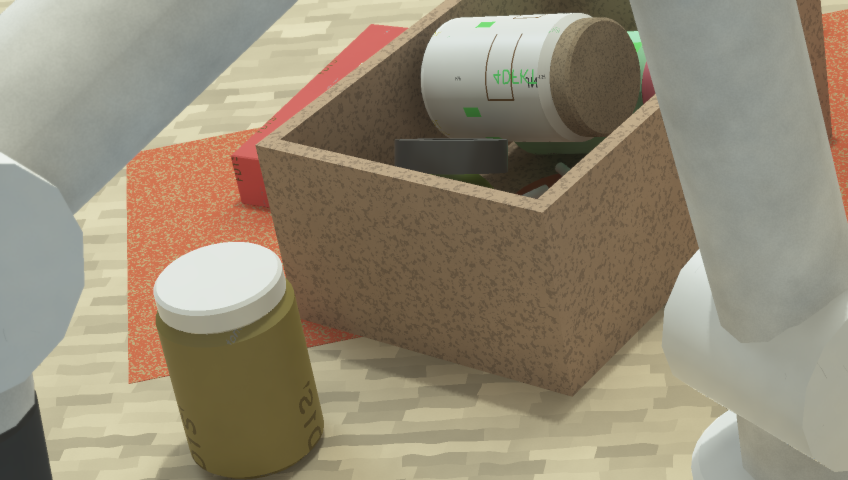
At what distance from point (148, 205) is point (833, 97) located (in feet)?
1.487

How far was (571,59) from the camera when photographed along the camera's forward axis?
1360mm

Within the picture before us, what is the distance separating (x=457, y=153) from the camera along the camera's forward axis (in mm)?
1352

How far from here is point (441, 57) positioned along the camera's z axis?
1423 mm

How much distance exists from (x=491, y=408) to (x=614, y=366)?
0.074 m

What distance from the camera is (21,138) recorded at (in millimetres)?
821

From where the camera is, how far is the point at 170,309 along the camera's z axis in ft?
4.083

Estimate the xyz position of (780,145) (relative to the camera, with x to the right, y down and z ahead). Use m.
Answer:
(0.155, -0.041, 1.037)

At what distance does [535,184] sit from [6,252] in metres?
0.717

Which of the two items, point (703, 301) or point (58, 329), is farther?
point (703, 301)

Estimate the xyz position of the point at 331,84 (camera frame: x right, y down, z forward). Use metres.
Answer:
(-0.062, -0.104, 1.590)

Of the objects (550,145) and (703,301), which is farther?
(550,145)

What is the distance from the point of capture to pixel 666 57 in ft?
3.337

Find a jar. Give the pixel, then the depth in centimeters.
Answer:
[530, 77], 137.3 centimeters

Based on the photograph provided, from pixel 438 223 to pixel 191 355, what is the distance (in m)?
0.156

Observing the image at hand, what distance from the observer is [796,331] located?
109.2 cm

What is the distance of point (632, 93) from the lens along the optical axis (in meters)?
1.402

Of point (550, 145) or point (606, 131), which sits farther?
point (550, 145)
